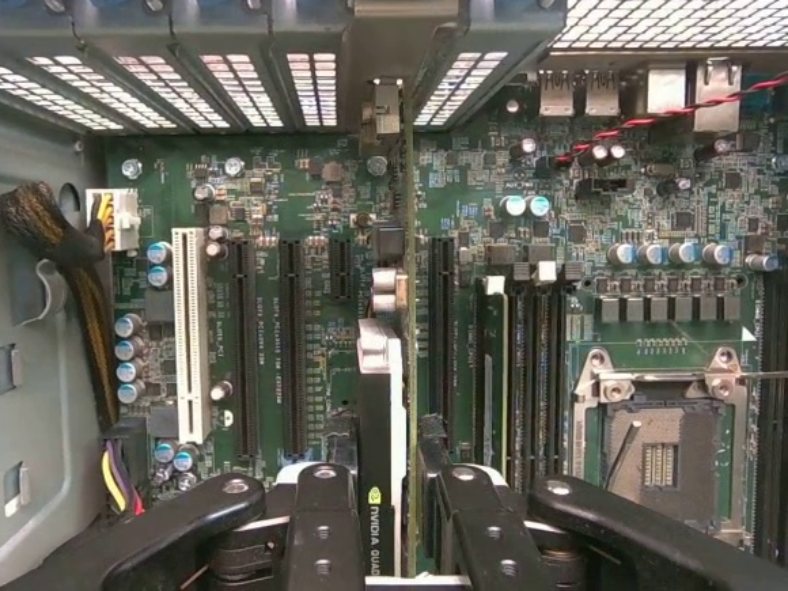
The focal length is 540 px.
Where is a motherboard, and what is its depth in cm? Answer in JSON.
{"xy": [590, 288], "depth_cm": 22.5}
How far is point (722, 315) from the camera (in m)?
0.223
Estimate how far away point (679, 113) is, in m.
0.182
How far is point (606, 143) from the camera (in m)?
0.212
